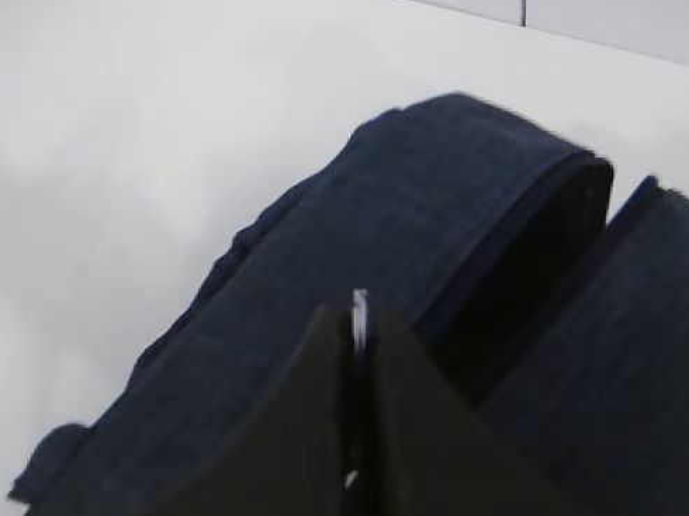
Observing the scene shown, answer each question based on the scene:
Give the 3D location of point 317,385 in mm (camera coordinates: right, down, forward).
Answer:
(-4, 16, 91)

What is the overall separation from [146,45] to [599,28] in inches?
15.35

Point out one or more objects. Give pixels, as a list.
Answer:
- bag (373, 218)

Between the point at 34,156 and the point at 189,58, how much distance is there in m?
0.151

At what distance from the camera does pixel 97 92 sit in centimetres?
59.4

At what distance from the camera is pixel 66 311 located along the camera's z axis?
1.480 feet

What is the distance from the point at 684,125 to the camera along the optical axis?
1.442ft

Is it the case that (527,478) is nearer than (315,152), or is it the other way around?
(527,478)

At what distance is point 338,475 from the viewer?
0.074 meters

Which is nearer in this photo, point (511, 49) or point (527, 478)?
point (527, 478)

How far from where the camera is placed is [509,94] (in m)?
0.489

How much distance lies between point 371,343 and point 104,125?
516 millimetres

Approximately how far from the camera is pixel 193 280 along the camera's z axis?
0.446 metres

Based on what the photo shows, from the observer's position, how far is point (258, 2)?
2.050 ft

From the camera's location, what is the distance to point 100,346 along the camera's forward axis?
429 millimetres

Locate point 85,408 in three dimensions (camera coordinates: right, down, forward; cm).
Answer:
(-14.7, 8.4, 40.5)

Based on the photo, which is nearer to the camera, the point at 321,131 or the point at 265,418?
the point at 265,418

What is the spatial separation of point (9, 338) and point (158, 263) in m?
0.100
